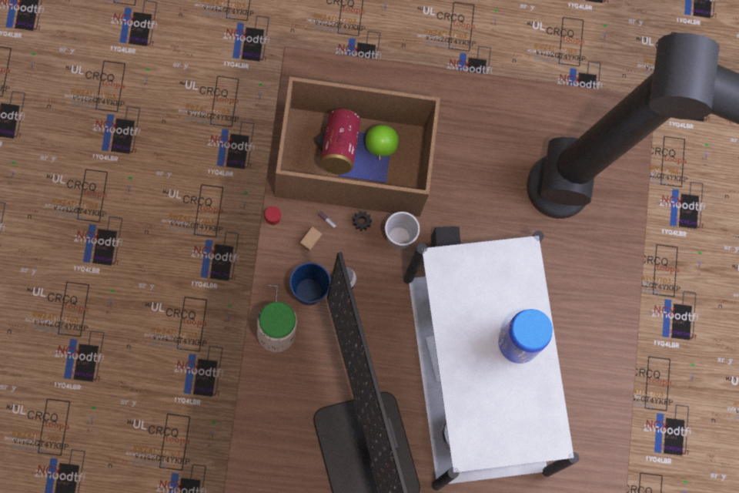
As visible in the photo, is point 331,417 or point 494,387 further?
point 331,417

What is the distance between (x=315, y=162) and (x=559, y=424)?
764mm

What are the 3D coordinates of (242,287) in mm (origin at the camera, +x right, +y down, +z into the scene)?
(-322, 104, 3885)

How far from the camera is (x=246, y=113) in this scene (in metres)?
4.00

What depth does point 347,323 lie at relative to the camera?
2756mm

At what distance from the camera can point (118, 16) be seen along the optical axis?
4.03 meters

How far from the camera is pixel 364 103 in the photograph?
10.188 ft

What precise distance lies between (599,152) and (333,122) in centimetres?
55.9

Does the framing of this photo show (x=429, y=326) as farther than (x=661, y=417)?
No

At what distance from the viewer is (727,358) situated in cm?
393.7

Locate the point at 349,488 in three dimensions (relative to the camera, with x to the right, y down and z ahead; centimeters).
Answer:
(-4.0, 47.3, 300.3)

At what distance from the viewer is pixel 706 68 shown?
2.47m

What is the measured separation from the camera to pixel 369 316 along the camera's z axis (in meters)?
3.10

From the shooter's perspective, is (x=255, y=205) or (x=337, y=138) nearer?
(x=337, y=138)

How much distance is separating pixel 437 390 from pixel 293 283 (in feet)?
1.17

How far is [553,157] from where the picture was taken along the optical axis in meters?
3.05

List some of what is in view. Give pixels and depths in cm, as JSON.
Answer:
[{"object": "jar", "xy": [525, 336], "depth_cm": 269.9}, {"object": "cup", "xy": [402, 229], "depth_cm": 314.3}]

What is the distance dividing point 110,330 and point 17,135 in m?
0.56
